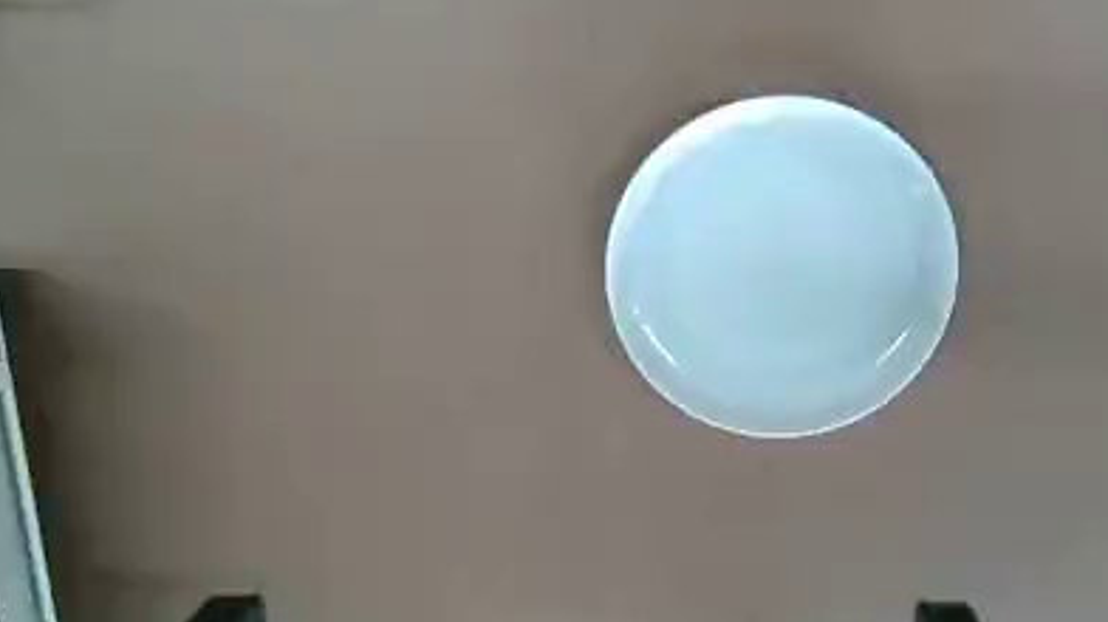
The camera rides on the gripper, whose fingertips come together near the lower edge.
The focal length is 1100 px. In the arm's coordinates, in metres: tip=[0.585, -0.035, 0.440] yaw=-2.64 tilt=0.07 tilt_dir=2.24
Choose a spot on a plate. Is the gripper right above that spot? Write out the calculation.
Plate: at (781, 264)
Going straight down, the gripper lands at: (642, 195)
Error right in the image ≈ 0.074 m
Error up in the image ≈ -0.040 m
Image right, in the arm's axes = (cos(yaw), sin(yaw)) = (cos(-2.64), sin(-2.64)) = (-0.877, -0.481)
Image up, in the arm's axes = (-sin(yaw), cos(yaw)) = (0.481, -0.877)
Move = error right × image right + error up × image up = 0.074 × (-0.877, -0.481) + (-0.040) × (0.481, -0.877) = (-0.084, -0.001) m
Goal = tip + move = (0.585, -0.035) + (-0.084, -0.001) = (0.501, -0.036) m
Length of the move = √((-0.084)² + (-0.001)²) = 0.084 m
Lined up (within 0.02 m)? 0.084 ≥ 0.02, so no
